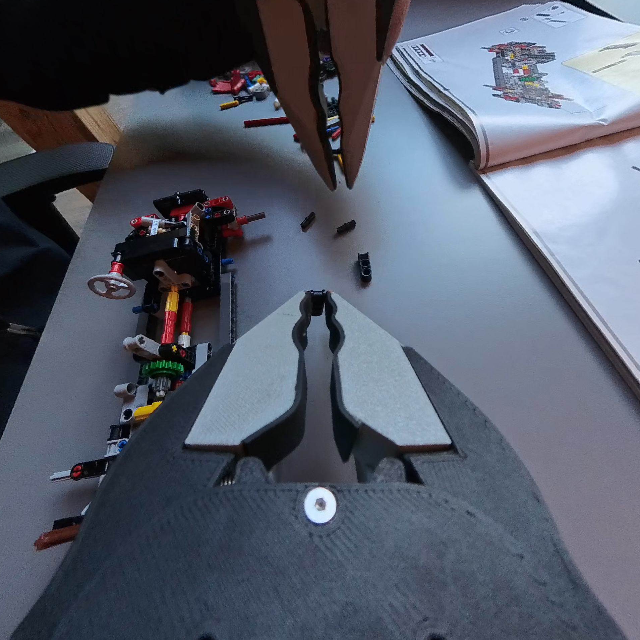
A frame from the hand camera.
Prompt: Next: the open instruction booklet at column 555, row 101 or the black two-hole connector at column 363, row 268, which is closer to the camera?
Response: black two-hole connector

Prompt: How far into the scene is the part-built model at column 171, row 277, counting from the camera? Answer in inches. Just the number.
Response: 7.2

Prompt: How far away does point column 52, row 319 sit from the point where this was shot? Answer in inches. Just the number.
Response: 8.9

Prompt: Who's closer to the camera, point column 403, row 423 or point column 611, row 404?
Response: point column 403, row 423

